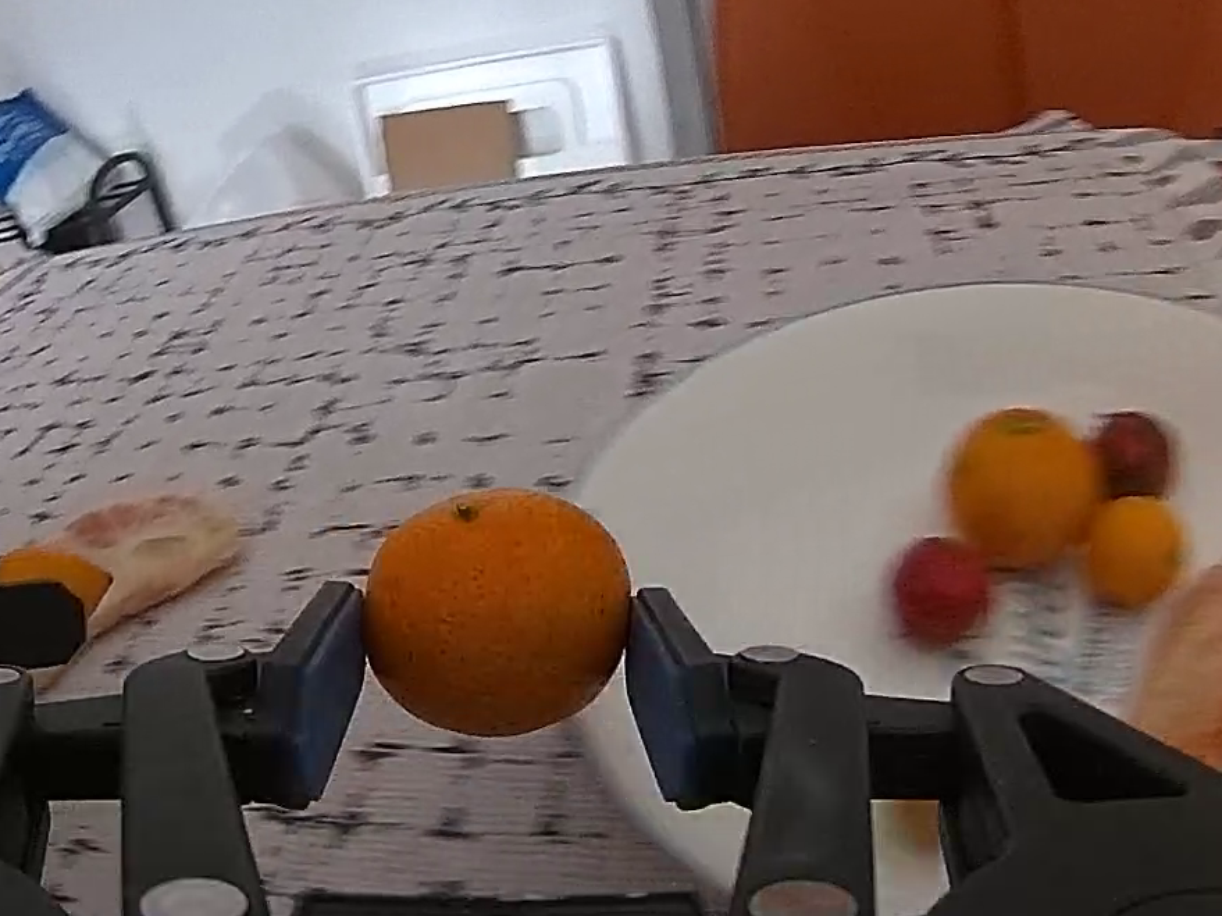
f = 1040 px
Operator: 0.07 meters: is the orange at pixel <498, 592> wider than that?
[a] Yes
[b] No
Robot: [b]
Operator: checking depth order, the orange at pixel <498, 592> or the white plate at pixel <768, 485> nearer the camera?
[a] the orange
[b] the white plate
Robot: [a]
